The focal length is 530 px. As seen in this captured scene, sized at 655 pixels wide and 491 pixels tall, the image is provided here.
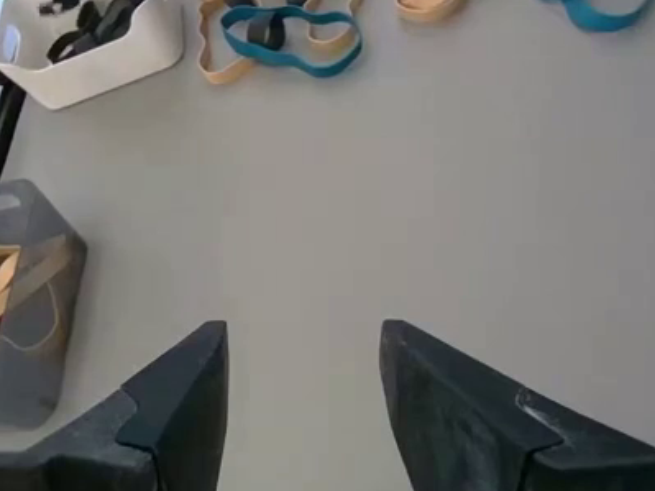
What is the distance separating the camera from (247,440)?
354 millimetres

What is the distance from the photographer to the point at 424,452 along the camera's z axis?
8.7 cm

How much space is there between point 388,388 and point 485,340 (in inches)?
10.65

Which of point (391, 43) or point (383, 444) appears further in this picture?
point (391, 43)

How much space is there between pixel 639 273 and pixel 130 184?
409 mm

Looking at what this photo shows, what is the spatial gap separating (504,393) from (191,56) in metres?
0.555

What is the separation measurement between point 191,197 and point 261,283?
0.115 meters

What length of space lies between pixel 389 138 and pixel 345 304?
0.148 metres

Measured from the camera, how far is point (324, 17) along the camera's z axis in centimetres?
50.7

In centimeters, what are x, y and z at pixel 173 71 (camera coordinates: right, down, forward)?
(-16.5, -18.6, 55.2)

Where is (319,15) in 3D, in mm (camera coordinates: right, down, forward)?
(-9, -216, 507)

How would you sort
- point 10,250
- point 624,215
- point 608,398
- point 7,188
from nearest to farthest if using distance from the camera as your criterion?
point 608,398 → point 624,215 → point 7,188 → point 10,250

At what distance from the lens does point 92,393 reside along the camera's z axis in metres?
0.394

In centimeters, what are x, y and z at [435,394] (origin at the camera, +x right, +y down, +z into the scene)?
(1.6, 2.2, 8.2)

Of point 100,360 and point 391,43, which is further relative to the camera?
point 391,43

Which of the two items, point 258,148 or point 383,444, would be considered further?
point 258,148

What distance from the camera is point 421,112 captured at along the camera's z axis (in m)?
0.454

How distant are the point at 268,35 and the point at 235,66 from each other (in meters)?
0.043

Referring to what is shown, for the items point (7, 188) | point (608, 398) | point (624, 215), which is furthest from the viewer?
point (7, 188)

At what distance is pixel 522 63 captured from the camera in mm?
455

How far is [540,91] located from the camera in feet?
1.436

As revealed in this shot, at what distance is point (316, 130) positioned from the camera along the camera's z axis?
469 mm

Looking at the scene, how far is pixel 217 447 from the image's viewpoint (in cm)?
9.0
